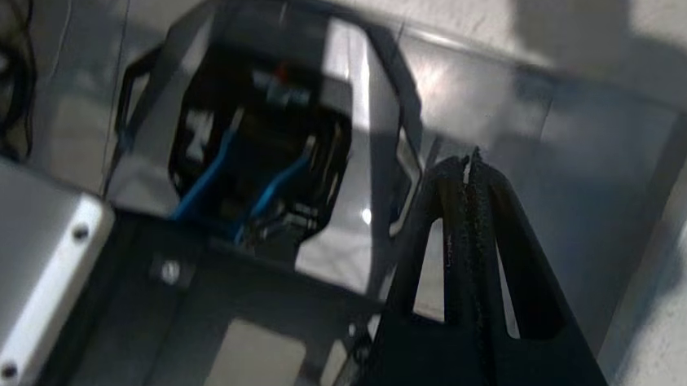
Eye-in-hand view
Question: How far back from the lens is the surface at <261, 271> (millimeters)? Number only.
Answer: 357

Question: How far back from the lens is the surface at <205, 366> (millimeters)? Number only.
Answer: 345

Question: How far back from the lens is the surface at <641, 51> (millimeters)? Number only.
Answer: 300

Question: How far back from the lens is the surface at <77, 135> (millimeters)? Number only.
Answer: 1319

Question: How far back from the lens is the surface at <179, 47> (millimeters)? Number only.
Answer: 971

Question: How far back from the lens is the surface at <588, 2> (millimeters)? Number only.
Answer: 300

